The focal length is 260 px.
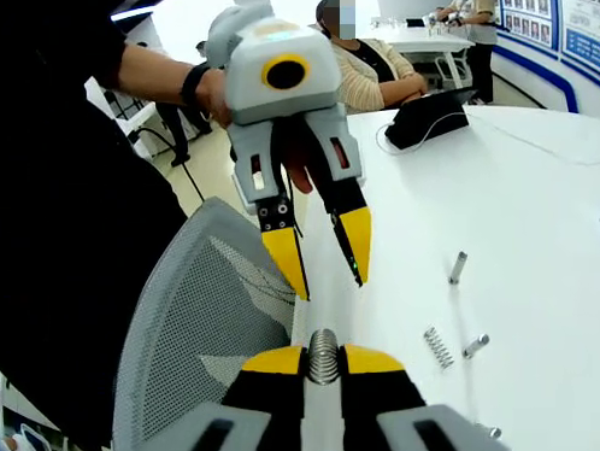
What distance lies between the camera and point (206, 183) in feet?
7.579

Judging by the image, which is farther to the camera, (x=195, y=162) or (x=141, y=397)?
(x=195, y=162)

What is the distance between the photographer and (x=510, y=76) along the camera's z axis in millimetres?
2000

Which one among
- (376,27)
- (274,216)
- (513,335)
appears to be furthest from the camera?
(376,27)

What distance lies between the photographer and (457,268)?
0.257 m

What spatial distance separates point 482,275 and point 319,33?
1.094 feet

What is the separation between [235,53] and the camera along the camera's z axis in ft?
0.379

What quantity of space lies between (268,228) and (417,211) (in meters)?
0.304

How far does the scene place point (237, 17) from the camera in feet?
0.375

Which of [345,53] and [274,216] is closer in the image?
[274,216]

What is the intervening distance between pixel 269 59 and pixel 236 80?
0.025 m

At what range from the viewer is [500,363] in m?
0.191

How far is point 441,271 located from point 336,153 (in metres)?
0.239

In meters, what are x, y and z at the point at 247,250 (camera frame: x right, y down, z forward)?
(-0.072, 0.034, 0.343)

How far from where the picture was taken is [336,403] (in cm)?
23.3

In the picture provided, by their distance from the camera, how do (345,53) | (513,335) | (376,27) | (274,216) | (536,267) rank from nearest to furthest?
(274,216) → (513,335) → (536,267) → (345,53) → (376,27)

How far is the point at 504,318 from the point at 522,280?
68 mm

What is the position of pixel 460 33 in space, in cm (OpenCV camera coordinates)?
(131.9, -167.3, 136.5)

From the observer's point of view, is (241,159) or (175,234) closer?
(241,159)

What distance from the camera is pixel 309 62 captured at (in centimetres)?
12.1

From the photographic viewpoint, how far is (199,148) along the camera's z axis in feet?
9.906

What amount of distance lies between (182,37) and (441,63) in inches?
156.45

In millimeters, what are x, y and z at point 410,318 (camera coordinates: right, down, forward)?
(132, 115, 273)
